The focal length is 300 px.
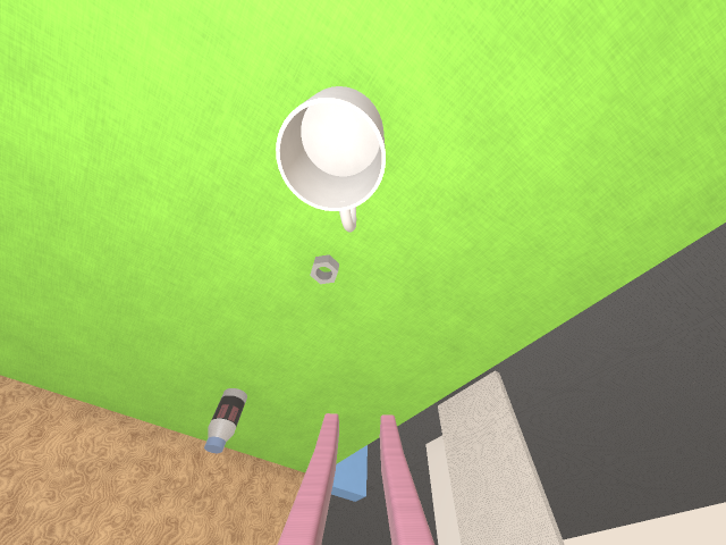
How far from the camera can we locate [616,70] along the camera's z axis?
265 mm

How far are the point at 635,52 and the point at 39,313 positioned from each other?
80.3 centimetres

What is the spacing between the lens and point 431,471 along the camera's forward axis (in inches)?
85.31

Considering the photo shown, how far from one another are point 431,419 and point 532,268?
2044 millimetres

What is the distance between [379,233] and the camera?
1.204ft

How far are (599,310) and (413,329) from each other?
1.493 metres

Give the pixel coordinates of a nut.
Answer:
[323, 275]

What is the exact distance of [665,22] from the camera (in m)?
0.245

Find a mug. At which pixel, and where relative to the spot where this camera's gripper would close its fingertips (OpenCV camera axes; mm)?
(332, 151), offset (-29, -191, 174)

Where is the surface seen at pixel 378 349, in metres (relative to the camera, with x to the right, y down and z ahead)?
(0.025, 0.123, 0.491)

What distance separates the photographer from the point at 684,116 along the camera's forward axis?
28.3cm

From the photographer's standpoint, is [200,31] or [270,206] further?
[270,206]

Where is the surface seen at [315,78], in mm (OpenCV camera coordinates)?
(-43, -176, 277)

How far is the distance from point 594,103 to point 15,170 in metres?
0.604

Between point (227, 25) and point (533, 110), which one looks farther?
point (533, 110)

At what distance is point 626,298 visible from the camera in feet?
4.714

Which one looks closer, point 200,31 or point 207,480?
point 200,31

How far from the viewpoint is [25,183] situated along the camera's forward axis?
1.137ft

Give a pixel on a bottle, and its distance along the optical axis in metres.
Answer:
(225,419), 0.524 metres

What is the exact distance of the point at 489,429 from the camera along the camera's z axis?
1627mm
